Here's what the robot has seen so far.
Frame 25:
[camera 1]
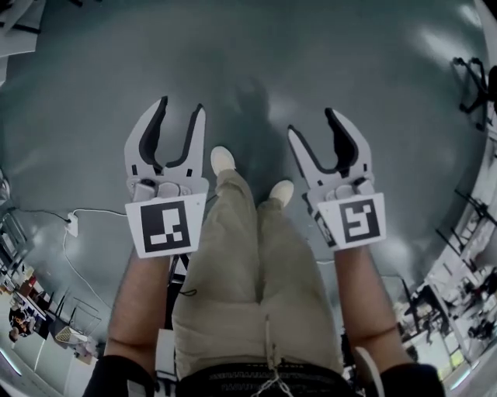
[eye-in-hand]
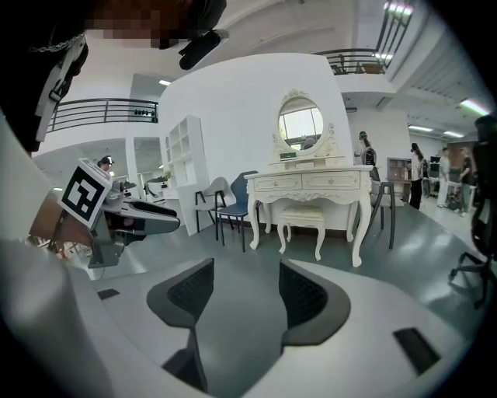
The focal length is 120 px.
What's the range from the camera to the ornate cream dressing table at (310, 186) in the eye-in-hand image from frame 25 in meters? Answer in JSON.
{"answer_m": 0.567}
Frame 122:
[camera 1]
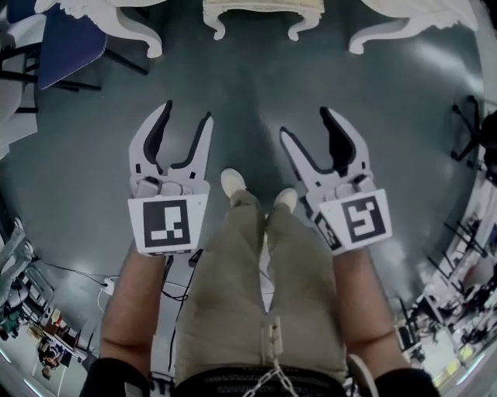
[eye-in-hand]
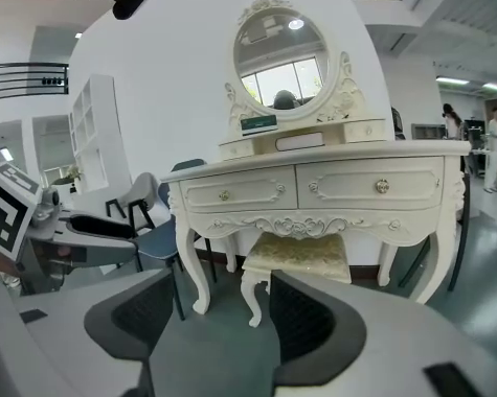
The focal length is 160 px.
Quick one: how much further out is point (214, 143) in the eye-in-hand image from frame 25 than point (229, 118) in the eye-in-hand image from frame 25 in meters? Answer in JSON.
{"answer_m": 0.167}
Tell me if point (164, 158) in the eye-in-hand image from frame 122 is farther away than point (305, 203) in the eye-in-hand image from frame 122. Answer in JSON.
{"answer": true}
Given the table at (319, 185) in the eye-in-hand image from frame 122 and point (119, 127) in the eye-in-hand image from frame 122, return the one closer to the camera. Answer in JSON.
{"answer": "table at (319, 185) in the eye-in-hand image from frame 122"}
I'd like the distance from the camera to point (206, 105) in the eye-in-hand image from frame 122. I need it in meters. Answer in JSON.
{"answer_m": 0.625}
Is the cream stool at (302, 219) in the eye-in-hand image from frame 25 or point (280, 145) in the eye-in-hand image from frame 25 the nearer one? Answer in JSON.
{"answer": "cream stool at (302, 219) in the eye-in-hand image from frame 25"}
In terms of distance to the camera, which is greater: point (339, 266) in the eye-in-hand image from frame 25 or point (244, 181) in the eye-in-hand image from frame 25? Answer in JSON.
{"answer": "point (244, 181) in the eye-in-hand image from frame 25"}
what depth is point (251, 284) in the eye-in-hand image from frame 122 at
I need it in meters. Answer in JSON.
{"answer_m": 0.437}
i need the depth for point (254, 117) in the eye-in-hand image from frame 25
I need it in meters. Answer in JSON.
{"answer_m": 0.898}
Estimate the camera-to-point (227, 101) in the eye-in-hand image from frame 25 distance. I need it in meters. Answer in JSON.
{"answer_m": 0.974}
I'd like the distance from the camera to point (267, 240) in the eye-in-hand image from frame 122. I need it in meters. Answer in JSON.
{"answer_m": 0.467}
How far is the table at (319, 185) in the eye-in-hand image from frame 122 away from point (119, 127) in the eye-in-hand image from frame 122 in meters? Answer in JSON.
{"answer_m": 1.266}
